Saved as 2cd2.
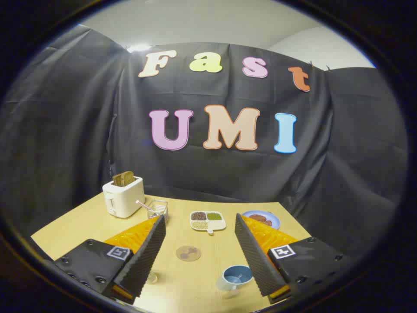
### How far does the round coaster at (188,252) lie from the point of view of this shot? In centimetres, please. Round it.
About 37 cm.

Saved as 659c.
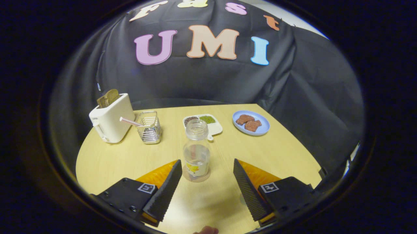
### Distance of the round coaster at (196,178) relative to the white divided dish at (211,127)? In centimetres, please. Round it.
Around 25 cm, point to point.

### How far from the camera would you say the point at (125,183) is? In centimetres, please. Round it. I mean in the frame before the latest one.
About 56 cm.

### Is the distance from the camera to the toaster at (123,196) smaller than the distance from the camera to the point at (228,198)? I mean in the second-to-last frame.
Yes.

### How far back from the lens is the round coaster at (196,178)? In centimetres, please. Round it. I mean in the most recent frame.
Approximately 26 cm.

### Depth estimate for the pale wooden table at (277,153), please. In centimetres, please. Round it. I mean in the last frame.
Maybe 36 cm.

